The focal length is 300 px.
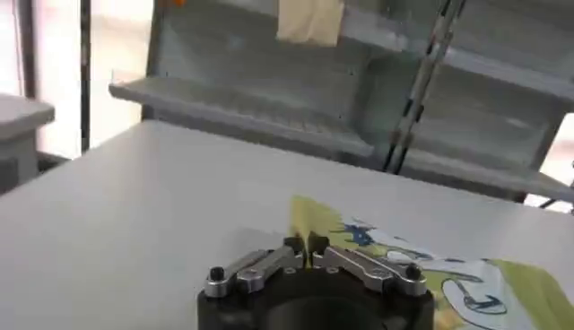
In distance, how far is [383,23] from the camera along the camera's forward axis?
0.960m

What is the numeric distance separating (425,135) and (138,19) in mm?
1429

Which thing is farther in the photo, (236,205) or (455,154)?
(455,154)

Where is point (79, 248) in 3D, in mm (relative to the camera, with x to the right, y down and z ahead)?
(-151, 58, 212)

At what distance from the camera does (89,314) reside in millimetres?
170

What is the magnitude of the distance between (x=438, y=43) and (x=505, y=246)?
645 millimetres

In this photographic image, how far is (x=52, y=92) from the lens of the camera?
5.013 ft

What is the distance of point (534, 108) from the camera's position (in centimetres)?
139.5

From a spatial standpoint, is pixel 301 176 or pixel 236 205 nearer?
pixel 236 205

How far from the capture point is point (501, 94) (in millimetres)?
1366

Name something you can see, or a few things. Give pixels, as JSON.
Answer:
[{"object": "T-shirt", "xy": [480, 296]}]

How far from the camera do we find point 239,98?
1250 millimetres

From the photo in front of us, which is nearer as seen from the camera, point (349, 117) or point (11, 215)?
point (11, 215)

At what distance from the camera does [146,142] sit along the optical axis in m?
0.420

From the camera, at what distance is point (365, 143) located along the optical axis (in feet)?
3.681

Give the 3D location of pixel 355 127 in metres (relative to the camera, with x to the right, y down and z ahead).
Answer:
(0.291, -0.176, 1.274)

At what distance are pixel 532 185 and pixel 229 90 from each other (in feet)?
4.220

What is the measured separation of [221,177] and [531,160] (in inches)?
67.28
